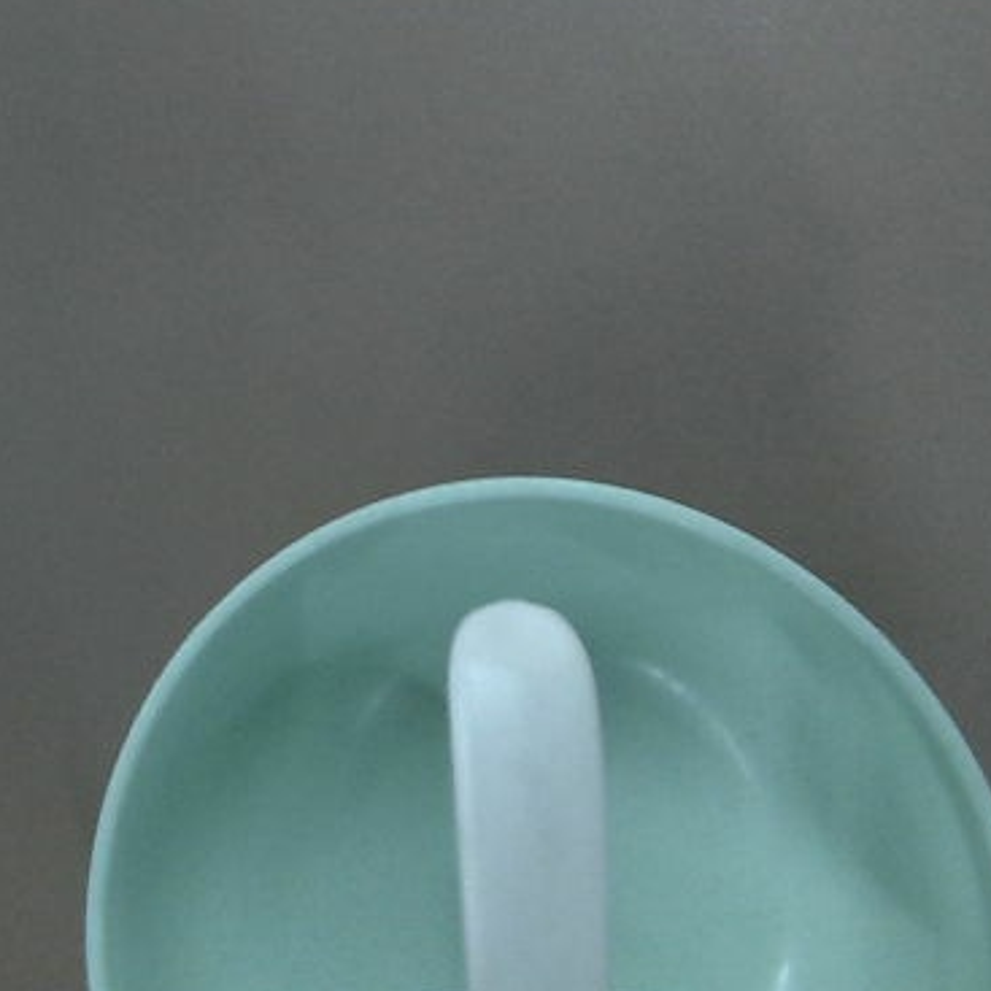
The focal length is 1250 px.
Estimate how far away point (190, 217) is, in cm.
26.2
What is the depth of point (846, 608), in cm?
17.7
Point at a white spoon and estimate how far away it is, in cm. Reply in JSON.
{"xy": [525, 827], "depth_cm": 12.7}
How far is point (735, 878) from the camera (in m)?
0.218
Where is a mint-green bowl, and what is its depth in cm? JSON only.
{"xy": [263, 827], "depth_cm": 22.1}
